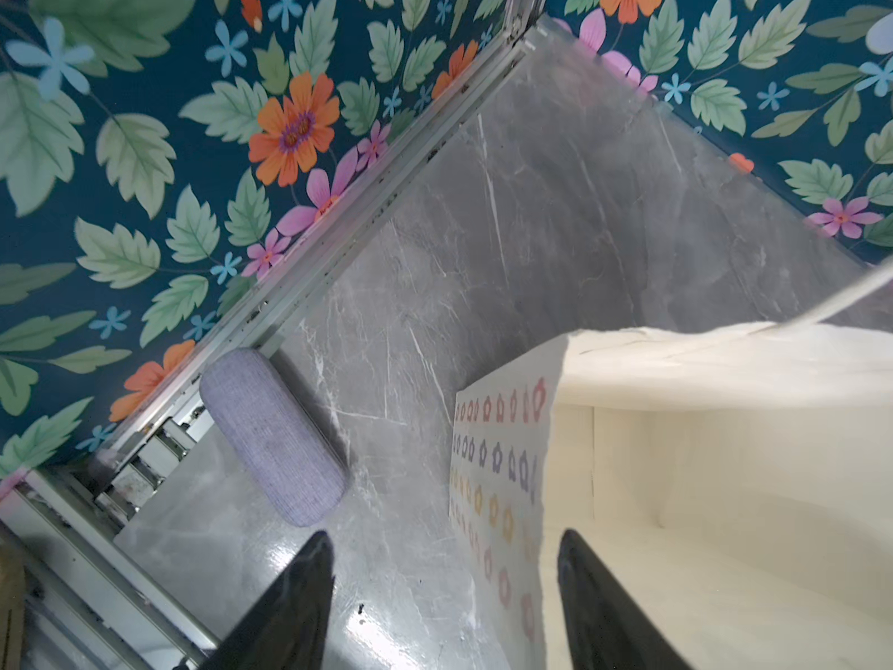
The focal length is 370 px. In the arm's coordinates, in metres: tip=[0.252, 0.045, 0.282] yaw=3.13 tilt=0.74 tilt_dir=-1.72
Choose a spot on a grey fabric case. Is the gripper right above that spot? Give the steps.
Grey fabric case: at (286, 452)
Going straight down, the gripper lands at: (409, 478)
Gap right in the image ≈ -0.103 m
Gap up in the image ≈ 0.023 m
Image right, in the arm's axes = (cos(yaw), sin(yaw)) = (cos(3.13), sin(3.13)) = (-1.000, 0.012)
Image up, in the arm's axes = (-sin(yaw), cos(yaw)) = (-0.012, -1.000)
Move = gap right × image right + gap up × image up = -0.103 × (-1.000, 0.012) + 0.023 × (-0.012, -1.000) = (0.103, -0.024) m
Target = tip + move = (0.252, 0.045) + (0.103, -0.024) = (0.355, 0.021) m
Distance to move = √(0.103² + (-0.024)²) = 0.106 m
Lined up (within 0.02 m)? 0.106 ≥ 0.02, so no
